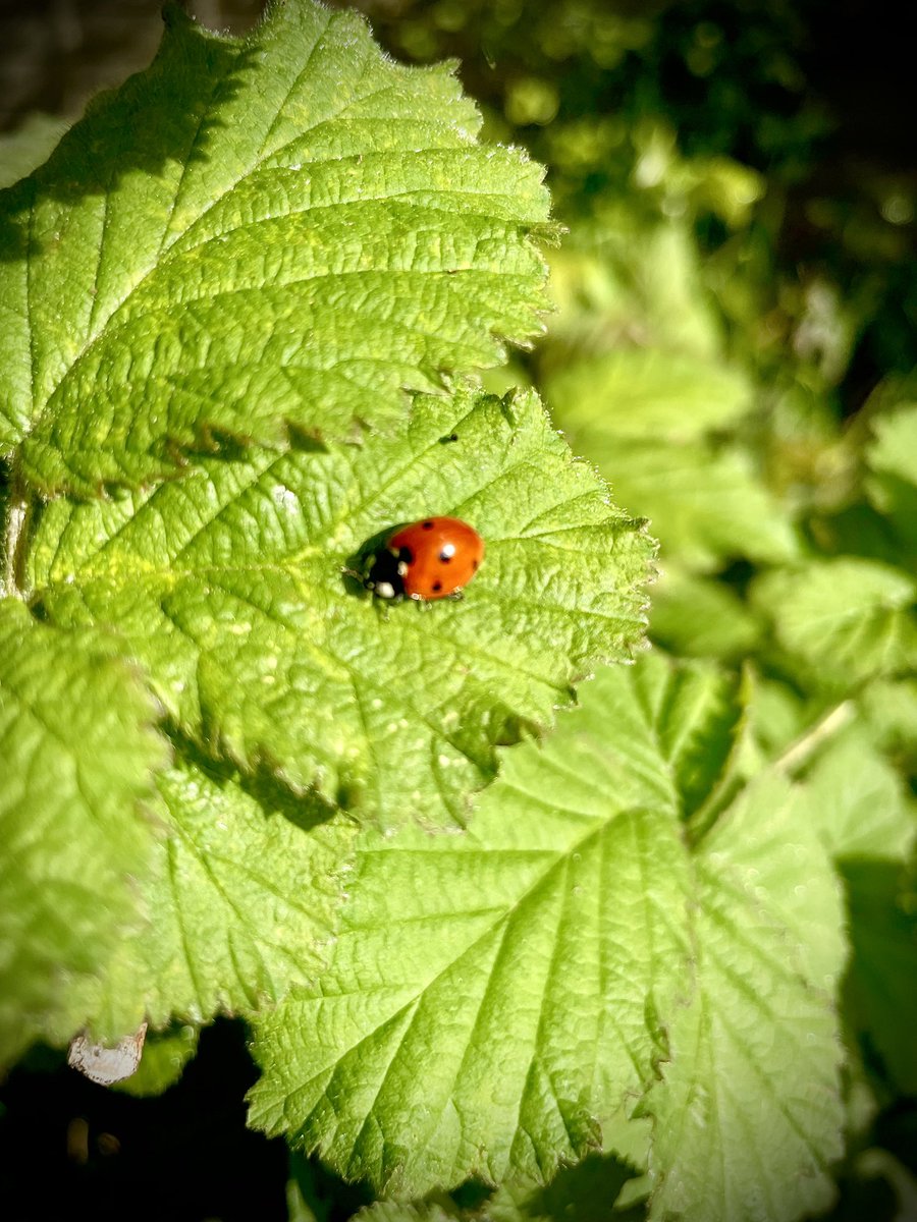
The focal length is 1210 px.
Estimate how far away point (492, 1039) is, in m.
0.08
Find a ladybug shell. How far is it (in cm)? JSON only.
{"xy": [436, 556], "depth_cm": 6.9}
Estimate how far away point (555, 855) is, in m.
0.09
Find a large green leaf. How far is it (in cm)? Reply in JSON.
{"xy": [329, 642], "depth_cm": 7.0}
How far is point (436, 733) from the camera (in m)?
0.07
